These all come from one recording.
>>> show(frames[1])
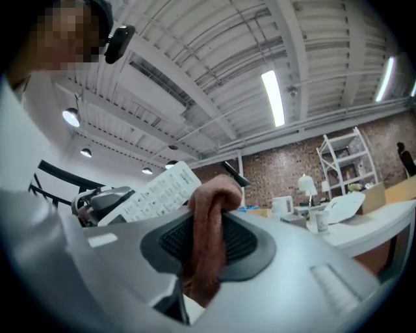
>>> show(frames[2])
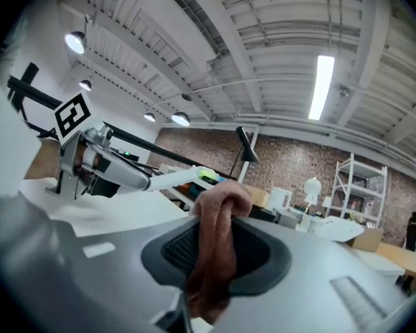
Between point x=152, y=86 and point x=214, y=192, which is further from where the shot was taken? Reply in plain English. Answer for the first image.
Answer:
Of point x=214, y=192 and point x=152, y=86, the more remote from the camera is point x=152, y=86.
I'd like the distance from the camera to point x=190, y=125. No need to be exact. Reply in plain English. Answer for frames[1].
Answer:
Point x=190, y=125 lies at roughly 240 centimeters from the camera.
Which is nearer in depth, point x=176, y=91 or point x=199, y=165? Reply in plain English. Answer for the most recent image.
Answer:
Of point x=199, y=165 and point x=176, y=91, the one nearer the lens is point x=199, y=165.
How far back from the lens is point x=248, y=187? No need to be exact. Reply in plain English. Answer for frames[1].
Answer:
Relative to the camera, point x=248, y=187 sits at a depth of 256 centimeters.
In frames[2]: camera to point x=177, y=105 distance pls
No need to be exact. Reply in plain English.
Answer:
Measured from the camera, point x=177, y=105 is 412 centimeters away.
